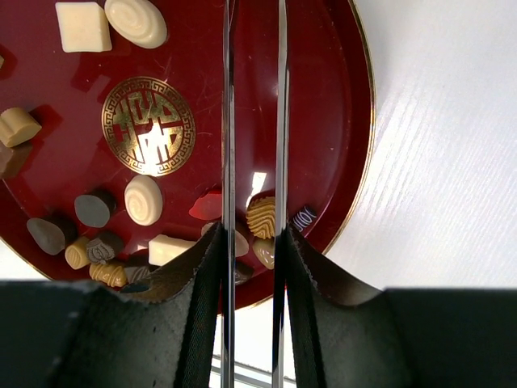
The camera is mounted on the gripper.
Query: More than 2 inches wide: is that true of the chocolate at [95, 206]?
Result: no
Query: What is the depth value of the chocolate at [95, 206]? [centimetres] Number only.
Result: 23.4
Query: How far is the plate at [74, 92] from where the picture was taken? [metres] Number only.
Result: 0.221
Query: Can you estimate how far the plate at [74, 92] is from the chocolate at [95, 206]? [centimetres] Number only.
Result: 8.2
